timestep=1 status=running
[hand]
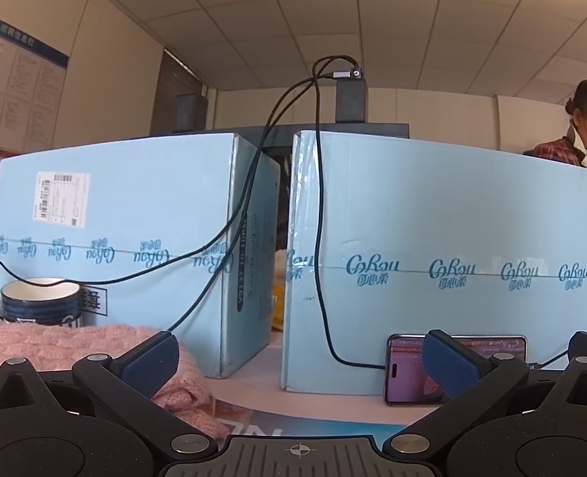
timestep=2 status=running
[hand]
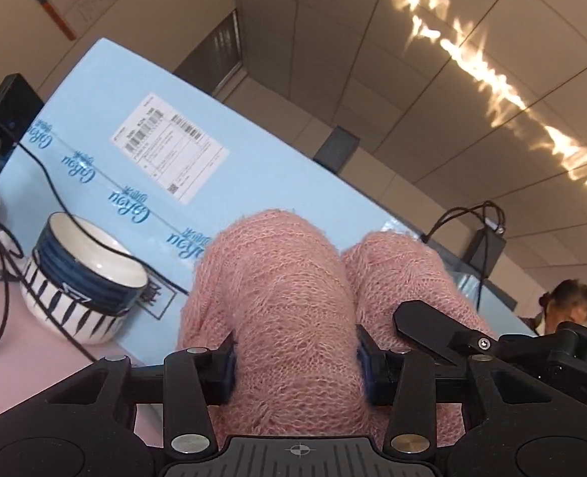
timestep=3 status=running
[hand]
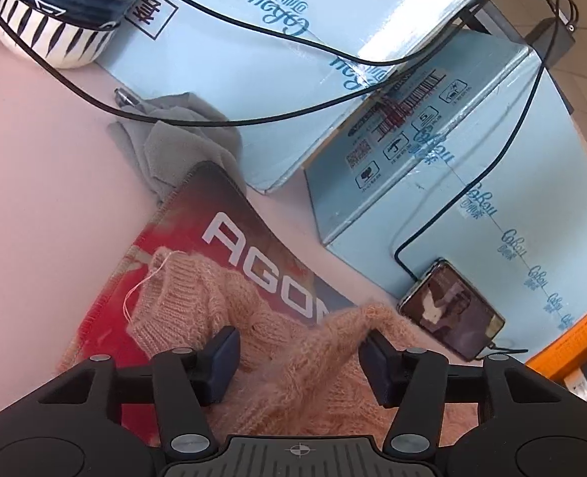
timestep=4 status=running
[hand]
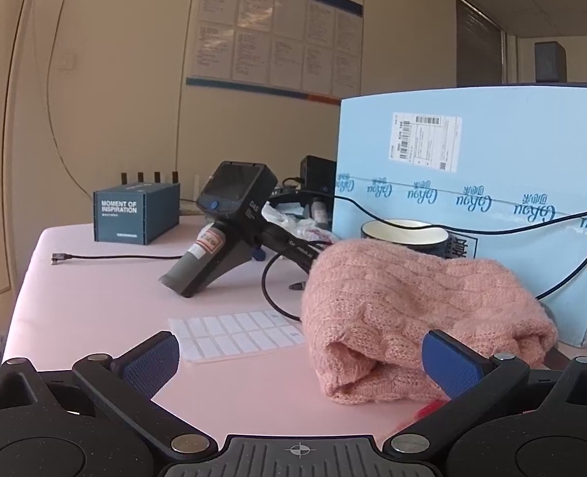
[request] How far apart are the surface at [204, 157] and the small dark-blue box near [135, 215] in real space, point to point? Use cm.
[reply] 135.2
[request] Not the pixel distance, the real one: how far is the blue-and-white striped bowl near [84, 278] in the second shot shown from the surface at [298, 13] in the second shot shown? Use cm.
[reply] 302.9
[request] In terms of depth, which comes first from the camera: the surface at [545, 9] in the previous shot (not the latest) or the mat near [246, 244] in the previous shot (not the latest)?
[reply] mat near [246, 244] in the previous shot (not the latest)
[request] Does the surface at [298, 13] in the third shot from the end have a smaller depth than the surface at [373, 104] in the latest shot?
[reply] no
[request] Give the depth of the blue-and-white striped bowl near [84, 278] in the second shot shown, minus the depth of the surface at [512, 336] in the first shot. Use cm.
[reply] -8.4
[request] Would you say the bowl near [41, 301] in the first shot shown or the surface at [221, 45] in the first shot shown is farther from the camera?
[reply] surface at [221, 45] in the first shot shown
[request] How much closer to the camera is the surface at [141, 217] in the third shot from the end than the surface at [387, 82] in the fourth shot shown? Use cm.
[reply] 210.9
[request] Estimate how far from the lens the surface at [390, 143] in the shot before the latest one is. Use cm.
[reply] 35.0
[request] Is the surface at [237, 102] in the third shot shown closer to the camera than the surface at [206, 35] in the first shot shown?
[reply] yes
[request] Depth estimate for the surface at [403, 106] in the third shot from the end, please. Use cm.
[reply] 298.4
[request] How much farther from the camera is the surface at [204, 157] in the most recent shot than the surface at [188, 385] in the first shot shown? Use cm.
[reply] 164.8
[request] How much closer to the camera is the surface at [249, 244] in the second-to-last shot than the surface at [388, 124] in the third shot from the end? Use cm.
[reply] 316.0
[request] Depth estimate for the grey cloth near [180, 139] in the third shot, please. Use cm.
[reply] 23.5
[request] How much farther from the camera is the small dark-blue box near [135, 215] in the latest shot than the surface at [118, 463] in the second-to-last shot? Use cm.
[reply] 56.6
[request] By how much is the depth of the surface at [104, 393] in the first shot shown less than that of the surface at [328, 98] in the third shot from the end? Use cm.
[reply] 358.7
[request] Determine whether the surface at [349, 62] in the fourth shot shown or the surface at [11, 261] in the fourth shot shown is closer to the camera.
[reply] surface at [11, 261] in the fourth shot shown
